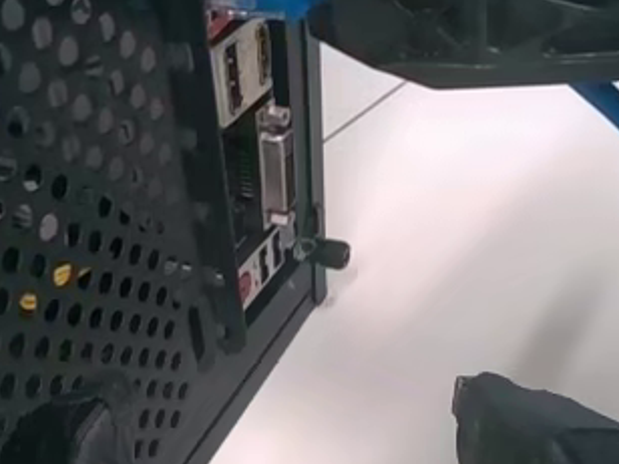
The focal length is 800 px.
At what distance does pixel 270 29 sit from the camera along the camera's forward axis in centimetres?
20.8

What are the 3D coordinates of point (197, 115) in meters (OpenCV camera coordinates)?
(-0.025, -0.026, 0.180)

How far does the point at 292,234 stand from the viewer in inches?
9.83

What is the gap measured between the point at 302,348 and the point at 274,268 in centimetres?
3.5

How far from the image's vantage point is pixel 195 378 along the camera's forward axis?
8.13 inches

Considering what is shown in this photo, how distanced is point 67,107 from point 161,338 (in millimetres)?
66

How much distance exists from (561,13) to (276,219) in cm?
12.0

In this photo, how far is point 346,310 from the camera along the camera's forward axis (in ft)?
0.910

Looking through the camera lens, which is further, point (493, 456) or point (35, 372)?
point (35, 372)

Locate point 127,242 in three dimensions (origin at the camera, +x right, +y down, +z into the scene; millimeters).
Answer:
(-39, 2, 166)

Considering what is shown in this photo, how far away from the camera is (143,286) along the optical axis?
0.178 m

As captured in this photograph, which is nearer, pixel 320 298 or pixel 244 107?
pixel 244 107

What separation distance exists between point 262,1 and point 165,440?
0.108 m

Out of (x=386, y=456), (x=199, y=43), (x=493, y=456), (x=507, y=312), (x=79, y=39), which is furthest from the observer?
(x=507, y=312)

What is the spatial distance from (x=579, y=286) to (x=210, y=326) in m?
0.138

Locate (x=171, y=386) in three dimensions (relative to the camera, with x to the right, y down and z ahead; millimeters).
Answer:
(-35, 40, 196)

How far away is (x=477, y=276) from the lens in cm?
28.8

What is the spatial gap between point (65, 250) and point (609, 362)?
17.7 centimetres

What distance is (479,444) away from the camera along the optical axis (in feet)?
0.301

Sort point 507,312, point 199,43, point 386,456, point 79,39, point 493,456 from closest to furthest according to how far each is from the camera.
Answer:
point 493,456
point 79,39
point 199,43
point 386,456
point 507,312

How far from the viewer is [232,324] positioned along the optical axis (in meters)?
0.218

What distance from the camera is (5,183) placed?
0.130m

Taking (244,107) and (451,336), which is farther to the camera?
(451,336)
